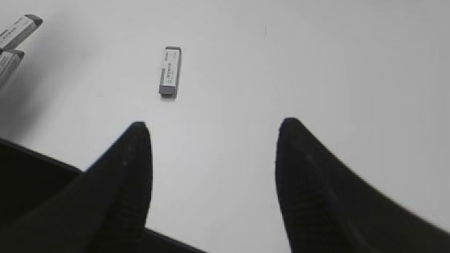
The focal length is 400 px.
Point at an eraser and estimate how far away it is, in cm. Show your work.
Location: (17, 33)
Edges: (7, 27), (20, 43)
Apparent size = sqrt((20 - 7)^2 + (43 - 27)^2) = 21 px
True size ≈ 2.0 cm
Distance = focal length * true size / apparent size = 400 * 2.0 / 21 = 38.1 cm
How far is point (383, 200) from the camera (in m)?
0.078
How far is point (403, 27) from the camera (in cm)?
43.2
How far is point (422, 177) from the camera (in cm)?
33.6
